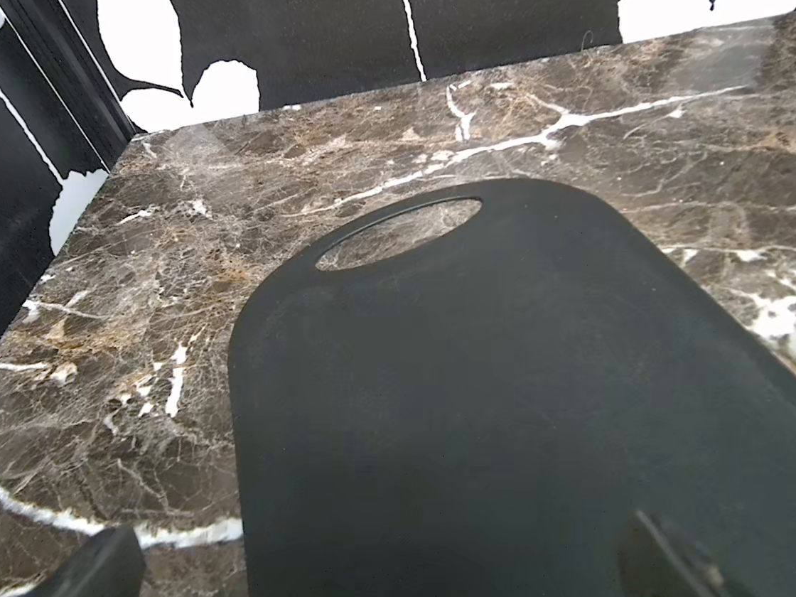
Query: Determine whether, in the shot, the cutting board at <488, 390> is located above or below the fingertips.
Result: above
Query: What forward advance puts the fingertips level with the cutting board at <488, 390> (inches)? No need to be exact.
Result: 4 inches
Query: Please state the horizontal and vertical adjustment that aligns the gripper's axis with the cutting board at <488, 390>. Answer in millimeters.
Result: right by 49 millimeters, then down by 41 millimeters
